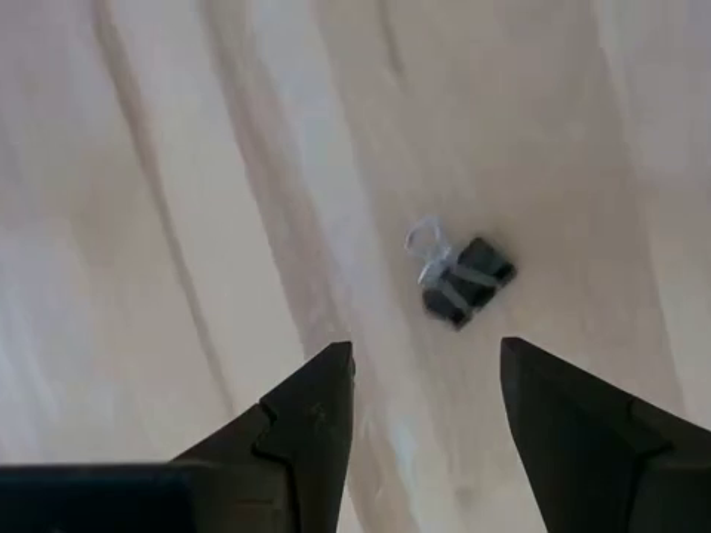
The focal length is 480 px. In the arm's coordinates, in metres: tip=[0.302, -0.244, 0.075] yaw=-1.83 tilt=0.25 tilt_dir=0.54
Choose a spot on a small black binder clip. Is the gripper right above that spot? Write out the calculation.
Small black binder clip: at (464, 279)
Where the gripper would land: (441, 290)
Error right in the picture ≈ 0.008 m
Error up in the picture ≈ 0.004 m
Picture right, in the arm's axes = (cos(yaw), sin(yaw)) = (cos(-1.83), sin(-1.83)) = (-0.256, -0.967)
Picture up, in the arm's axes = (-sin(yaw), cos(yaw)) = (0.967, -0.256)
Move = error right × picture right + error up × picture up = 0.008 × (-0.256, -0.967) + 0.004 × (0.967, -0.256) = (0.002, -0.009) m
Goal = tip + move = (0.302, -0.244) + (0.002, -0.009) = (0.304, -0.253) m
Distance to move = √(0.002² + (-0.009)²) = 0.009 m
Lined up (within 0.02 m)? 0.009 < 0.02, so yes
